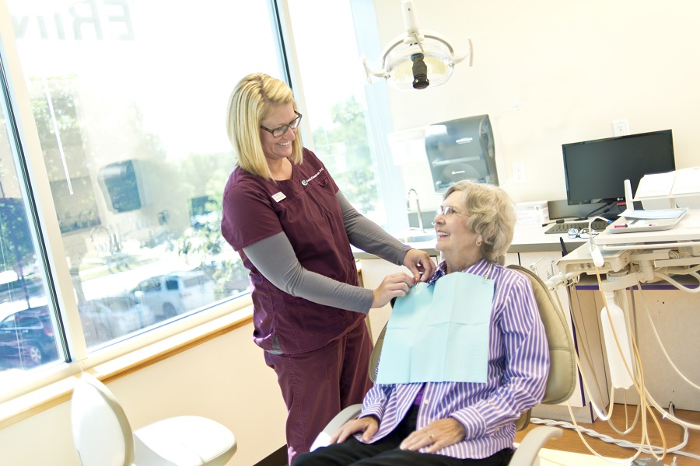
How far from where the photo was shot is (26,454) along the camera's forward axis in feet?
6.22

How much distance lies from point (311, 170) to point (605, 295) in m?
1.03

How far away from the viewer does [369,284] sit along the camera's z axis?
318cm

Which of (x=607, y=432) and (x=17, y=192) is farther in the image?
(x=607, y=432)

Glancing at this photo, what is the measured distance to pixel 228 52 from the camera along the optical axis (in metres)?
2.97

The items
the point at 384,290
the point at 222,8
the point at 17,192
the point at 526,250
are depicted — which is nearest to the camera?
the point at 384,290

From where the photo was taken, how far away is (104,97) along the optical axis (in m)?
2.41

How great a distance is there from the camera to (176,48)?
273 centimetres

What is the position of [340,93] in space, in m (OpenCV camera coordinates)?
(-0.06, -0.88, 3.61)

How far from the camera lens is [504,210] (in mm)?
1690

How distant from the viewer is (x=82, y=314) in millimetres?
2271

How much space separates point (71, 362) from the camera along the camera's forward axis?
7.20ft

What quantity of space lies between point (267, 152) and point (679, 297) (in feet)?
6.45

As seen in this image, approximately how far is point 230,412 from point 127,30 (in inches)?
68.6

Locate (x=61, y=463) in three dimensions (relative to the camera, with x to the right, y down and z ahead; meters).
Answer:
(-1.00, 0.80, 1.98)

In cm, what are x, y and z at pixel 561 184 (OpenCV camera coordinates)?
(110, -25, 298)

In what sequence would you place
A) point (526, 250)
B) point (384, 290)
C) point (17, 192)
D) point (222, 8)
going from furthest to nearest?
point (222, 8) → point (526, 250) → point (17, 192) → point (384, 290)

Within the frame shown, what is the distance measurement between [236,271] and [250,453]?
89 cm

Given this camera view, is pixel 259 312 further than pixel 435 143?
No

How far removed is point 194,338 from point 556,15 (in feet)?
7.61

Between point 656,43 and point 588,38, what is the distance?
31 cm

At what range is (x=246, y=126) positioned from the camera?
5.37ft

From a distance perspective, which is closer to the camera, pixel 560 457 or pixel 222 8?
pixel 560 457
